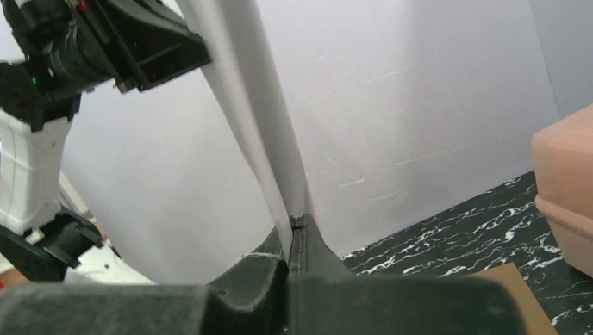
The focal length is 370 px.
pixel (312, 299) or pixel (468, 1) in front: pixel (312, 299)
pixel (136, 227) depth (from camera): 82.9 centimetres
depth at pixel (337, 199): 82.3 centimetres
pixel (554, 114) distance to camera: 78.6 centimetres
